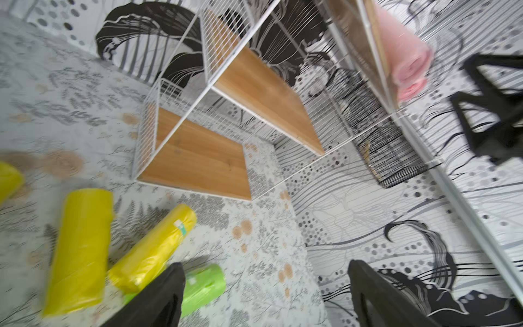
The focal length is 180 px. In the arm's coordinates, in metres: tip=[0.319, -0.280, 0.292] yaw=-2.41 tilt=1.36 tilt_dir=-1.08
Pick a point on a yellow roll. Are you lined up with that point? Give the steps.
Yellow roll: at (153, 248)
Where the gripper would land, going straight down: (96, 323)
Error right in the image ≈ 0.016 m
Error up in the image ≈ 0.078 m
Image right, in the arm's axes = (cos(yaw), sin(yaw)) = (cos(-2.41), sin(-2.41)) = (-0.744, -0.668)
Image up, in the arm's axes = (-sin(yaw), cos(yaw)) = (0.668, -0.744)
Move = error right × image right + error up × image up = 0.016 × (-0.744, -0.668) + 0.078 × (0.668, -0.744) = (0.040, -0.069) m
Target = tip + move = (0.319, -0.280) + (0.040, -0.069) = (0.359, -0.349) m
Length of the move = √(0.040² + (-0.069)²) = 0.080 m
Lined up (within 0.02 m)? 0.080 ≥ 0.02, so no
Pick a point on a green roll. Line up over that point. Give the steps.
Green roll: at (201, 286)
Where the gripper would land, going straight down: (96, 323)
Error right in the image ≈ 0.106 m
Error up in the image ≈ 0.048 m
Image right, in the arm's axes = (cos(yaw), sin(yaw)) = (cos(-2.41), sin(-2.41)) = (-0.744, -0.668)
Image up, in the arm's axes = (-sin(yaw), cos(yaw)) = (0.668, -0.744)
Move = error right × image right + error up × image up = 0.106 × (-0.744, -0.668) + 0.048 × (0.668, -0.744) = (-0.047, -0.107) m
Target = tip + move = (0.319, -0.280) + (-0.047, -0.107) = (0.272, -0.387) m
Length of the move = √((-0.047)² + (-0.107)²) = 0.117 m
Lined up to begin with (within 0.02 m)? 0.117 ≥ 0.02, so no
